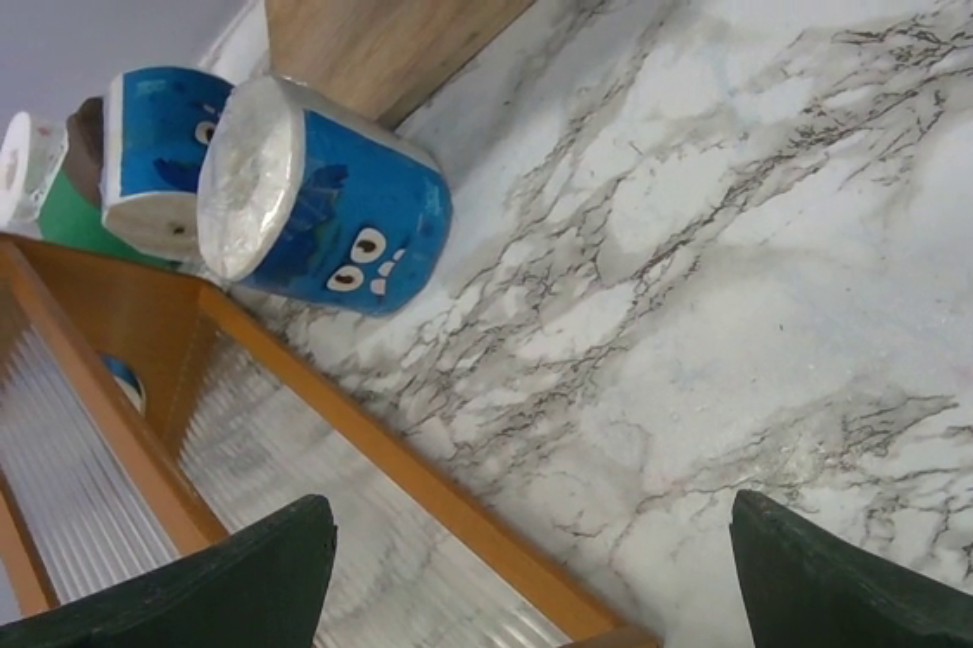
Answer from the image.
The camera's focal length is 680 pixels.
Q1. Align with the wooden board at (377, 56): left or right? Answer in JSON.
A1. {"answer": "left"}

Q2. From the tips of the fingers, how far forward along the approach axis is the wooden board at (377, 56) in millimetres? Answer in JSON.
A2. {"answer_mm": 393}

